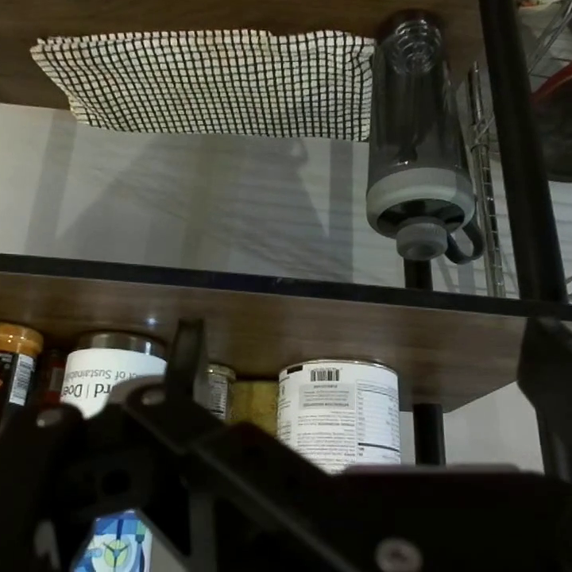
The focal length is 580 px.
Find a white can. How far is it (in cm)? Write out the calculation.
Position in the image: (338, 413)
Endpoints: (277, 417), (399, 414)
Span in pixels = √((399 - 277)² + (417 - 414)²) = 122 px
Physical span ≈ 9.7 cm
Depth = focal length × physical span / span in pixels = 580 × 9.7 / 122 = 46.1 cm
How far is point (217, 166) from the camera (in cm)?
86.6
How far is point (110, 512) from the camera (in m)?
0.116
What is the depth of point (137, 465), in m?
0.113
